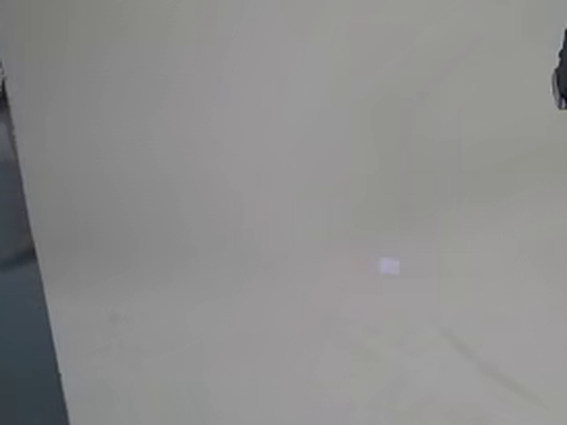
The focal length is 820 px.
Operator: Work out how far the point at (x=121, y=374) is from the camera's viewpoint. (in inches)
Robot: ~9.8 inches
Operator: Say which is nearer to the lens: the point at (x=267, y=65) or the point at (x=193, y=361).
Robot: the point at (x=267, y=65)
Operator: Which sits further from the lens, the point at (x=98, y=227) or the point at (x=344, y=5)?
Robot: the point at (x=98, y=227)
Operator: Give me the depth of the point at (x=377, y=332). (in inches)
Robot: ~8.6 inches
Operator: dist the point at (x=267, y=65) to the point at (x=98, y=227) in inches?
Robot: ~2.7 inches
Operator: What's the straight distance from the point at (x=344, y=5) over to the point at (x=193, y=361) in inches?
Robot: ~4.6 inches
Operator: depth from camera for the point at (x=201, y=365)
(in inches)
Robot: ~9.4 inches
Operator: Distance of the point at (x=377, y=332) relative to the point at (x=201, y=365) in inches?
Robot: ~2.1 inches
